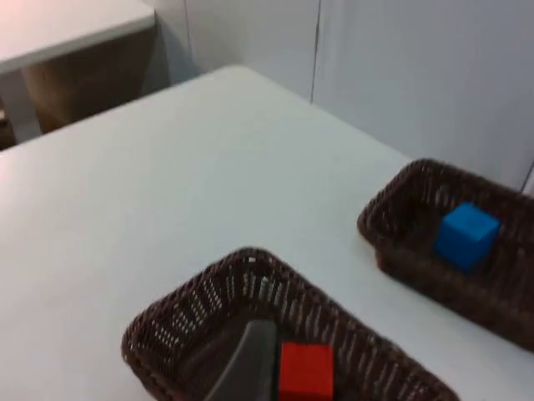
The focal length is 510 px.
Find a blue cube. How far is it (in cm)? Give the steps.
Location: (468, 230)
Edge pixels: (450, 262), (480, 211)
Size in the image = √((480 - 450)² + (262 - 211)²) = 59 px
Physical size ≈ 7.1 cm
Depth = focal length · physical size / size in the image = 510 · 7.1 / 59 = 61.4 cm
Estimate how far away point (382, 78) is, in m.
0.797
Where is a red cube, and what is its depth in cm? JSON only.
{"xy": [306, 365], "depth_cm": 47.2}
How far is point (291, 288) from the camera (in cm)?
55.6
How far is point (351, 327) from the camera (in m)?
0.509
